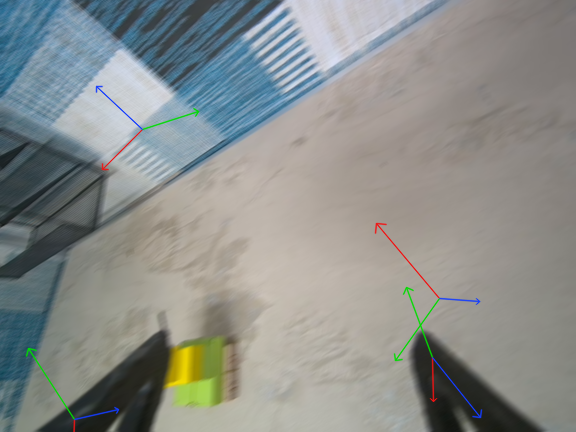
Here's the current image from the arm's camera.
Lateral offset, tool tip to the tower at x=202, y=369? 89 millimetres to the left, roughly.
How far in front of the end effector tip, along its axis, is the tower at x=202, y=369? The tower at x=202, y=369: 98 millimetres.
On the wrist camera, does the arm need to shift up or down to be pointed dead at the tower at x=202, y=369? The answer is down.
